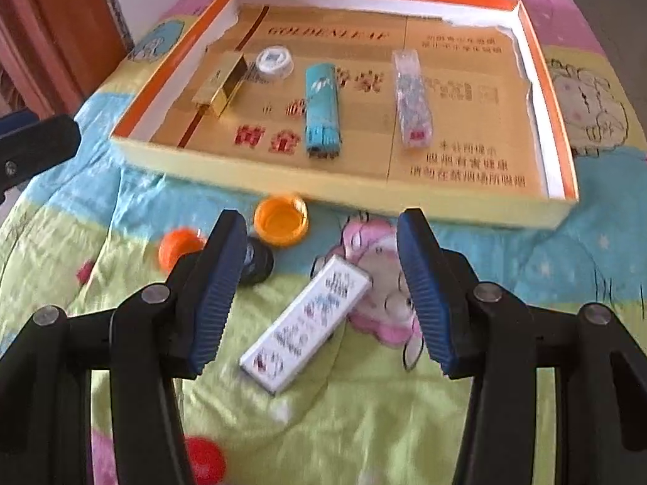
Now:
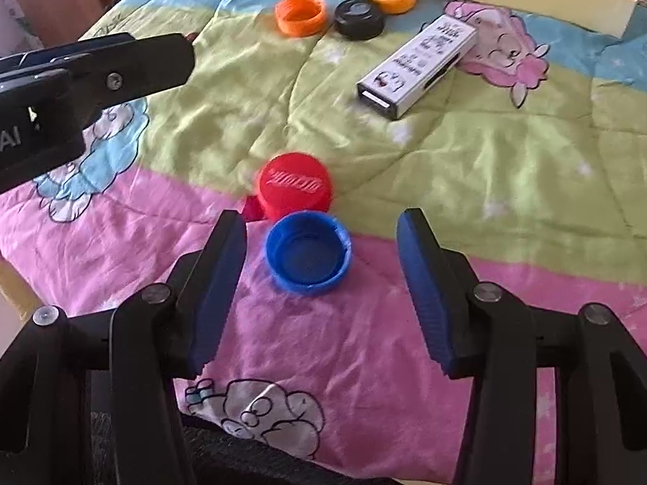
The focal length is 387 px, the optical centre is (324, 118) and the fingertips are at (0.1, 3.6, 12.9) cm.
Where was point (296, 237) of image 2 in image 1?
out of view
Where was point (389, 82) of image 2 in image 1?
[269, 366]
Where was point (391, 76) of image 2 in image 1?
[270, 358]
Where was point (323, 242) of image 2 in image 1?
out of view
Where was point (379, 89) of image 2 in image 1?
[259, 374]
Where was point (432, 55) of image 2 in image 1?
[315, 327]
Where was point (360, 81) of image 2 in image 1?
[242, 359]
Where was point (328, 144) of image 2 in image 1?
[218, 419]
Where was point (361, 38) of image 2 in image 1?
[248, 284]
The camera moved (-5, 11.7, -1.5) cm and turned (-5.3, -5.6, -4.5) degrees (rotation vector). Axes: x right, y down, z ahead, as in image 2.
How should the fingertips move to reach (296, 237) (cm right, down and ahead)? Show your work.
In image 1: out of view, so can't triangulate
Estimated depth ≈ 14.1 cm
Right of the camera ≈ -1.0 cm
Down from the camera ≈ 4.5 cm
Offset = (right, down, depth) − fingertips = (-1.0, 4.5, 14.1) − (0.1, 3.6, 12.9) = (-1.1, 0.9, 1.2) cm
Would the fingertips close on that exact spot? maybe
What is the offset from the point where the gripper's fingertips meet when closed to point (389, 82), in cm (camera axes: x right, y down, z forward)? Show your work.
In image 1: (269, 366)
Lens distortion: too large to triangulate
Estimated depth ≈ 18.1 cm
Right of the camera = (x − centre x) × depth ÷ focal length = (389 − 324) × 18.1 ÷ 387 = 3.0 cm
Down from the camera = (y − centre y) × depth ÷ focal length = (82 − 118) × 18.1 ÷ 387 = -1.7 cm
Offset = (right, down, depth) − fingertips = (3.0, -1.7, 18.1) − (0.1, 3.6, 12.9) = (2.9, -5.3, 5.2) cm
Would the fingertips close on that exact spot? no
